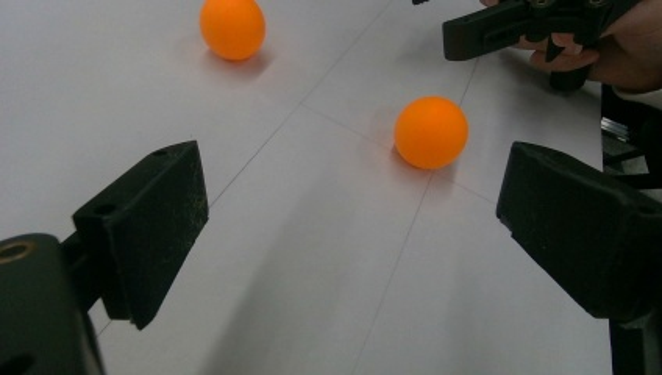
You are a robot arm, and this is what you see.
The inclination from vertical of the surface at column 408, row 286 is 90 degrees.
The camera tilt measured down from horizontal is 54 degrees.
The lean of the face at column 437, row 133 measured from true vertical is 45 degrees.
